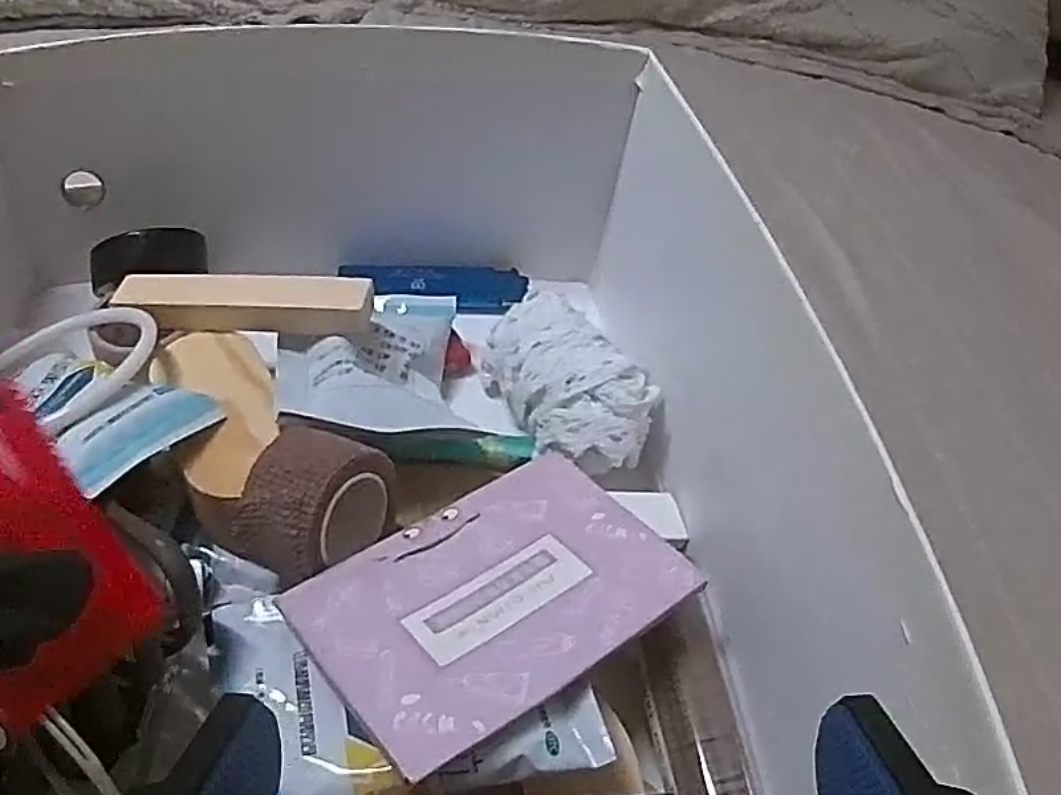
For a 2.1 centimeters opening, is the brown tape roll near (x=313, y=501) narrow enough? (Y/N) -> N
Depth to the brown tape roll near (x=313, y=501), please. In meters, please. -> Looks like 0.203 meters.
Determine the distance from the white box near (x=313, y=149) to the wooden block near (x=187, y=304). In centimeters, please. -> They're about 8.2 centimeters apart.
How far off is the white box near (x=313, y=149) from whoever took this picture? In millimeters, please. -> Approximately 289 millimeters.
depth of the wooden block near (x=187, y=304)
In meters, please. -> The depth is 0.256 meters.
